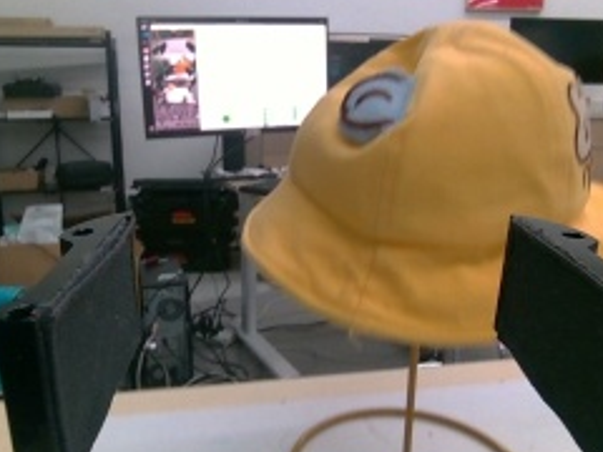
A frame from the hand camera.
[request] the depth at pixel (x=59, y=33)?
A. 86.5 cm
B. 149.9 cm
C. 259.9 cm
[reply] C
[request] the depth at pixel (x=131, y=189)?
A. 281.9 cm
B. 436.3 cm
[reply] A
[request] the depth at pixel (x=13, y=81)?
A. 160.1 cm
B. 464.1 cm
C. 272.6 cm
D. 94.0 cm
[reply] C
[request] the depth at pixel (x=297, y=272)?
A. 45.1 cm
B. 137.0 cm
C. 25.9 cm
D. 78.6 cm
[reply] C
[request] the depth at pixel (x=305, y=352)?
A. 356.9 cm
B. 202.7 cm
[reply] B
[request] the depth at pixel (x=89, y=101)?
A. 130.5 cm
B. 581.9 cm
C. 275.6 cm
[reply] C
